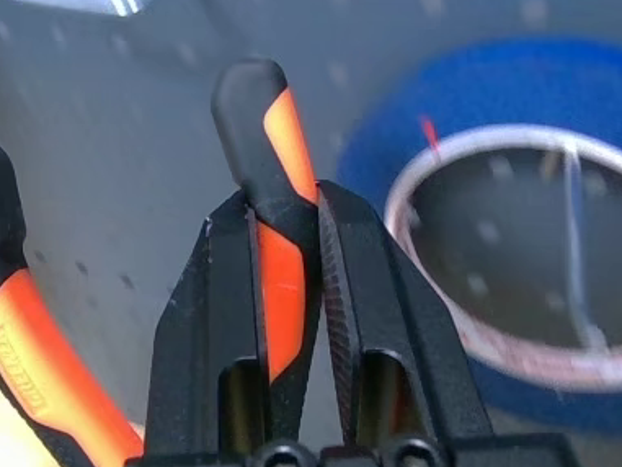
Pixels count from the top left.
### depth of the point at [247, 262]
10.4 centimetres

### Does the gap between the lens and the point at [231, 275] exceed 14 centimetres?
No

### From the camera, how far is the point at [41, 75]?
20.6 centimetres

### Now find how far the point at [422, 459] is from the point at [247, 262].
4.4 centimetres

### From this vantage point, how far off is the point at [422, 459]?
7.1 centimetres

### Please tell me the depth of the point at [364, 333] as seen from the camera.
9.2 centimetres

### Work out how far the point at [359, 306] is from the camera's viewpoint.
9.6 centimetres

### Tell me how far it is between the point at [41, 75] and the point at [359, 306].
16.0 centimetres

